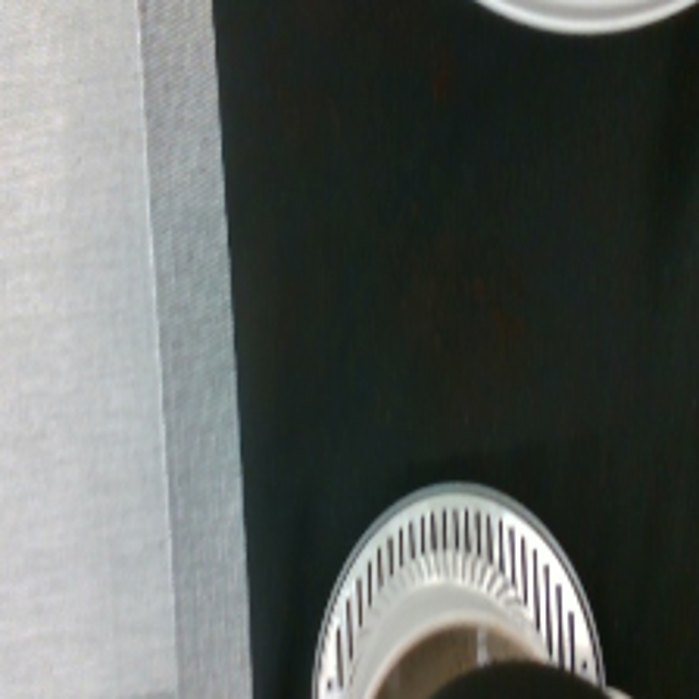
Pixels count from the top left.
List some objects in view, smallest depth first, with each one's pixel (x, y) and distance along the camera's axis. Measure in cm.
- white saucer with black stripes: [469, 553]; 39.5 cm
- white cloth: [123, 575]; 42.6 cm

